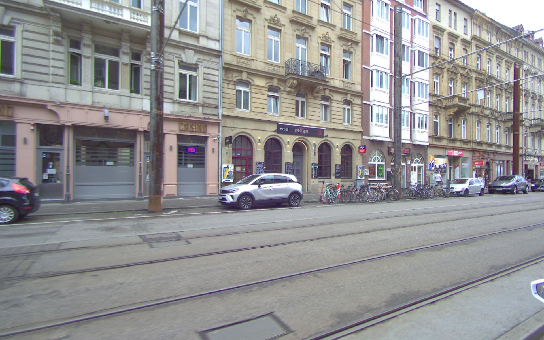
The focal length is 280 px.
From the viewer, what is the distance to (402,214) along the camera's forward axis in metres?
8.74

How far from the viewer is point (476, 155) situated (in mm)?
30489

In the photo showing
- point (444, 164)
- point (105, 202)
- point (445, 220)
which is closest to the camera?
point (445, 220)

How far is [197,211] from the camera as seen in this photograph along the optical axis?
9543 mm

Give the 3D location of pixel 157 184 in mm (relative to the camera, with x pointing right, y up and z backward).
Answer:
(-4628, -460, -11092)

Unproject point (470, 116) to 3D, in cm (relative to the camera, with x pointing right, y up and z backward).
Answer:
(2179, 594, -3097)

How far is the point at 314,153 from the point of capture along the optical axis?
787 inches

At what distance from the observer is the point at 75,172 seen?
13.2 metres

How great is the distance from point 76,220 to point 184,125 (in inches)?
336

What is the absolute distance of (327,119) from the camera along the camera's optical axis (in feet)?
67.7

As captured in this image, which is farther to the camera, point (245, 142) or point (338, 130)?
point (338, 130)

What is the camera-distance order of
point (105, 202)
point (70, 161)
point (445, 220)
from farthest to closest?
1. point (70, 161)
2. point (105, 202)
3. point (445, 220)

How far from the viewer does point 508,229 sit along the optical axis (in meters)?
6.63

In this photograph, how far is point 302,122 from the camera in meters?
19.6

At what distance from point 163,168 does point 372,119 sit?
16305 mm

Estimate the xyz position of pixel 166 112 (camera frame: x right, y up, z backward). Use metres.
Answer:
(-5.74, 3.04, -14.88)

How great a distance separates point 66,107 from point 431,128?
95.0 ft

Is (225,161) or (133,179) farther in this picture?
(225,161)

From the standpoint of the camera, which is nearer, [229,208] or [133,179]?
[229,208]

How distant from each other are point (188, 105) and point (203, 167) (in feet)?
11.3

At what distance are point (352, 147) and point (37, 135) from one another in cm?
1932

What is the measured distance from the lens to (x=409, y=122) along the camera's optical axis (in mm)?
25645

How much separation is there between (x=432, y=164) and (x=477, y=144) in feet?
27.8
